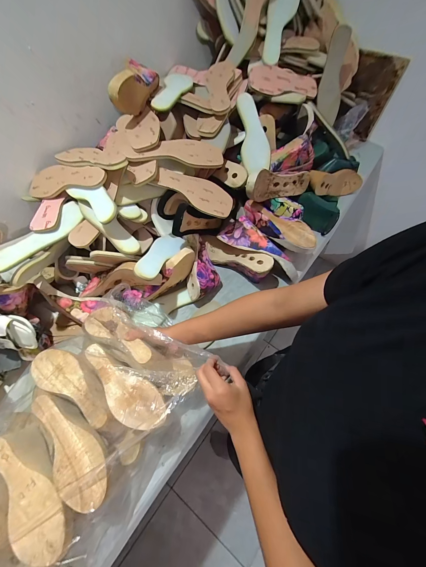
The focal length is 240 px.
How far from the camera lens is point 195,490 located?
1059 mm

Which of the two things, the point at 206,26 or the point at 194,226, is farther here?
the point at 206,26

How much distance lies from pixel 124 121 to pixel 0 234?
44.2 cm

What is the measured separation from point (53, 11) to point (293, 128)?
72.5 cm

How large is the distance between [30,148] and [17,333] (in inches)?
17.78

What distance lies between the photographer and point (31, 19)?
49.0 cm

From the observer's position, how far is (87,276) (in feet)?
2.168

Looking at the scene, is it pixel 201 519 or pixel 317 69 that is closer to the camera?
pixel 317 69

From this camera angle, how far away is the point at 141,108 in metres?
0.611

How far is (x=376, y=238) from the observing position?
5.474 feet

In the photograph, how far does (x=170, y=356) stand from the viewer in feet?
1.670

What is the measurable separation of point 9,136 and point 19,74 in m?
0.130

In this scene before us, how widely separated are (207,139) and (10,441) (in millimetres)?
787

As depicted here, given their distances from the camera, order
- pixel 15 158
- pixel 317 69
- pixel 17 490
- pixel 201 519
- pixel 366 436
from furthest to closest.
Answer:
pixel 201 519 > pixel 317 69 > pixel 15 158 > pixel 17 490 > pixel 366 436

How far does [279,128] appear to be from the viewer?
32.35 inches

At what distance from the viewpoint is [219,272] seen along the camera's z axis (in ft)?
2.296

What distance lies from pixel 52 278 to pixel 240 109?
712 mm

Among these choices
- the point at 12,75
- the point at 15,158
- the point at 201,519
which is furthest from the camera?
the point at 201,519

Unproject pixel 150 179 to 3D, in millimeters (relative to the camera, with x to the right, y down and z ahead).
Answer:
(-152, -254, 577)

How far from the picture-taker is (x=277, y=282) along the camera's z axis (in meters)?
0.665

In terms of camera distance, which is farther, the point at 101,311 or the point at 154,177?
the point at 154,177

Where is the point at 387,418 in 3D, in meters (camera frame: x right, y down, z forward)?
(0.201, 0.156, 0.274)

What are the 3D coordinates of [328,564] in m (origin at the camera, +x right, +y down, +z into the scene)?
(0.119, 0.291, 0.245)
